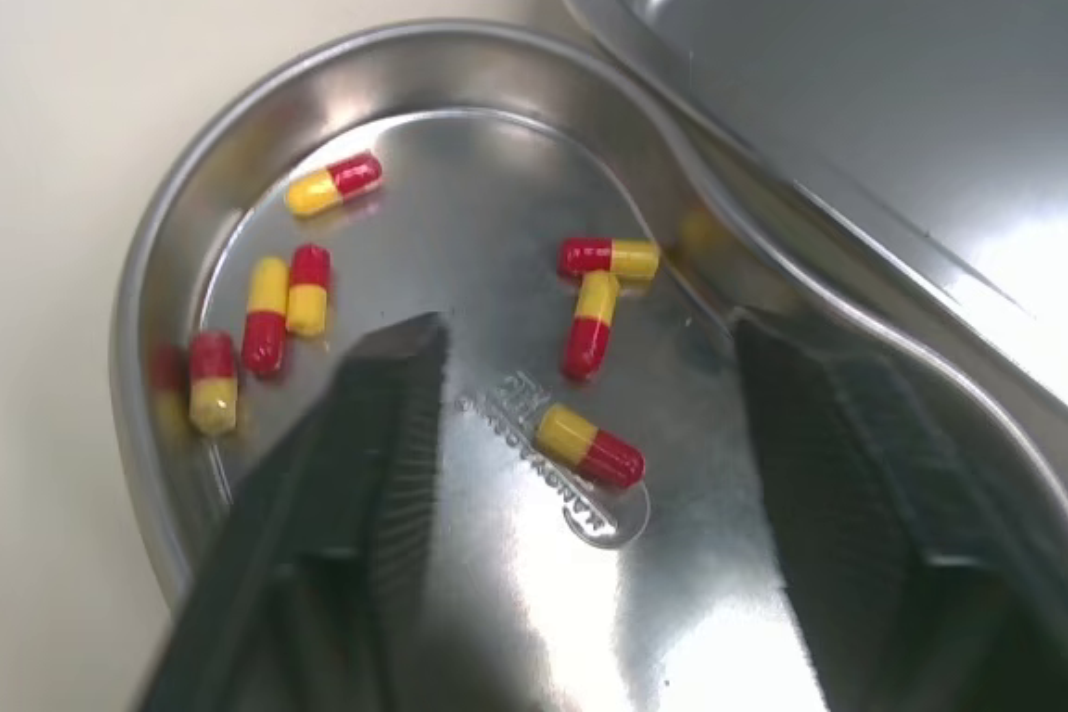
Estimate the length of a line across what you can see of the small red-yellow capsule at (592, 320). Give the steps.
True size: about 2.2 cm
Opposite edges: (578, 378), (604, 272)
Size in pixels = sqrt((604 - 578)^2 + (378 - 272)^2) = 109 px
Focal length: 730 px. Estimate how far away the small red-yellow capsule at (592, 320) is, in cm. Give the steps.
Depth = focal length * true size / size in pixels = 730 * 2.2 / 109 = 14.7 cm
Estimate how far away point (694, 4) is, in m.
0.19
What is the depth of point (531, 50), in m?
0.15
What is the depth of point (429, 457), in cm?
10.6
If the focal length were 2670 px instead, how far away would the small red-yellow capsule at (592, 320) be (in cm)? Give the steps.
Depth = focal length * true size / size in pixels = 2670 * 2.2 / 109 = 53.9 cm
